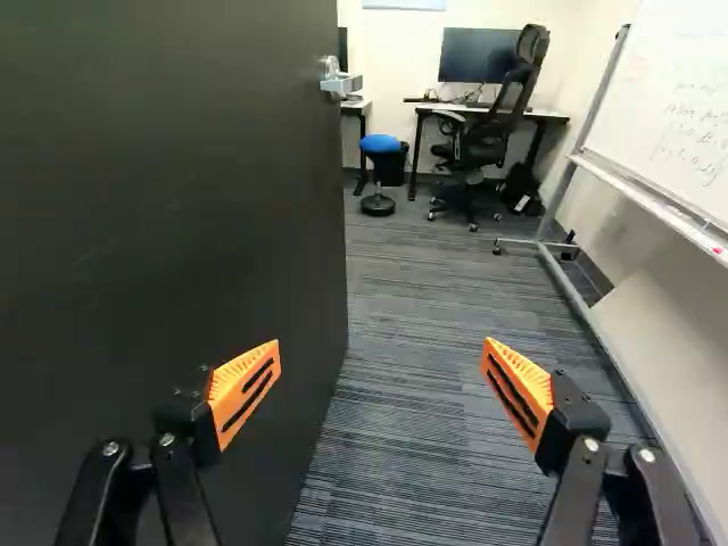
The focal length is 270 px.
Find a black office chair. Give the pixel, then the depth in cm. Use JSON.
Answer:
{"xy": [486, 142], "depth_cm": 198.3}

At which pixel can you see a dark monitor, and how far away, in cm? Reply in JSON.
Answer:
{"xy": [468, 54], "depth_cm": 215.1}

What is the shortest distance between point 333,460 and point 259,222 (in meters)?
0.860

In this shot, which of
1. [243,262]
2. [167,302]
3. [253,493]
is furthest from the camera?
[253,493]

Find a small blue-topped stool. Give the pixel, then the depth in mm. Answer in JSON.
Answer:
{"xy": [382, 145], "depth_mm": 2042}

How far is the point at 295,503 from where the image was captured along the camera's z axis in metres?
0.783

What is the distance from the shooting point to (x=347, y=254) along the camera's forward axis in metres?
1.902

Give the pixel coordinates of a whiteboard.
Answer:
(687, 114)

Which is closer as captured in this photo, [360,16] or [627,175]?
[627,175]

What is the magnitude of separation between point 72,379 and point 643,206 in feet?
4.950

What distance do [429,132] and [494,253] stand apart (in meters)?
1.597

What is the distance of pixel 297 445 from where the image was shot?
72.3cm

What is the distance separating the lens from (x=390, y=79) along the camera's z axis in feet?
8.408

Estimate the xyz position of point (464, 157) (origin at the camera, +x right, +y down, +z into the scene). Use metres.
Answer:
(0.676, -0.953, 2.006)

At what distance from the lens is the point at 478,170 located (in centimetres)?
222.8

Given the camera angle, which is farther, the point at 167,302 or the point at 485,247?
the point at 485,247

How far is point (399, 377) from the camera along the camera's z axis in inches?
45.78

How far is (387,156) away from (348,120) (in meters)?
0.957

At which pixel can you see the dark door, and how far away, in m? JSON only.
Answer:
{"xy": [172, 228], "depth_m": 0.241}

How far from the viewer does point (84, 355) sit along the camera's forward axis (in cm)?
18.4

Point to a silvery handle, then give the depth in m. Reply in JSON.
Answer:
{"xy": [340, 84], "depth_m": 0.538}

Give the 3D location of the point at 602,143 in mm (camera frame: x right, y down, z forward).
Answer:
(1144, -710, 1333)

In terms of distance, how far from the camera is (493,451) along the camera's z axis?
0.944m
